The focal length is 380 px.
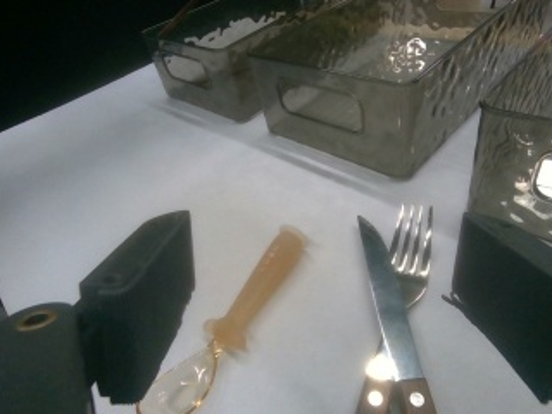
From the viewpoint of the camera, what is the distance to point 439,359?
0.176 metres

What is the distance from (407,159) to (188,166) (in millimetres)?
192

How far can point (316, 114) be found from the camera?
0.969ft

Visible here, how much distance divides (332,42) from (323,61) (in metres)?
0.021

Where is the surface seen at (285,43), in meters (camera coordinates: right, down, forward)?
(0.009, -0.147, 0.337)

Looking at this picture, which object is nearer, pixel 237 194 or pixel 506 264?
pixel 506 264

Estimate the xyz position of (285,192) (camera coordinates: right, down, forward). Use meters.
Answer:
(0.008, -0.011, 0.291)

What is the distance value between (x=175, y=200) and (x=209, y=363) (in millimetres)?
150

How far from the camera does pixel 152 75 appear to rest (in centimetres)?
54.0

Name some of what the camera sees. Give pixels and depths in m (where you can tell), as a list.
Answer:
- metal fork (413, 250): 0.221 m
- metal knife (382, 285): 0.202 m
- clear orange spoon (247, 302)

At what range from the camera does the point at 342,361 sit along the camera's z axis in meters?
0.185

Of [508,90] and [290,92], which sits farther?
[290,92]

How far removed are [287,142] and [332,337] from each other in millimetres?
195

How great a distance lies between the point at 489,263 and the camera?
8.4cm

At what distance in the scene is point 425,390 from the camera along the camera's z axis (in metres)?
0.157

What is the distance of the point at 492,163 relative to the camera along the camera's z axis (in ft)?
0.663

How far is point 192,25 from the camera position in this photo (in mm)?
462

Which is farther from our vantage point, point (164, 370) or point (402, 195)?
point (402, 195)
